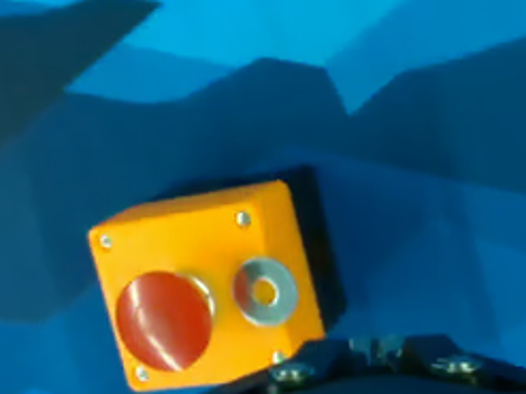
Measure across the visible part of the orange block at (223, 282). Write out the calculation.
Actual span: about 8.1 cm
Edge pixels: (110, 313), (307, 260)
Span in the image = sqrt((307 - 110)^2 + (313 - 260)^2) = 204 px
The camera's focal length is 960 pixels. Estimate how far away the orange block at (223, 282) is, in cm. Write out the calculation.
Distance from the camera = focal length * actual span / span in the image = 960 * 8.1 / 204 = 38.1 cm
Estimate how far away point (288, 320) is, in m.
0.382
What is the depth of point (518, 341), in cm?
42.1
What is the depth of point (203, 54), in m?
0.443
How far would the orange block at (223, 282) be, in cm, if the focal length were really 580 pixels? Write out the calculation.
Distance from the camera = focal length * actual span / span in the image = 580 * 8.1 / 204 = 23.0 cm
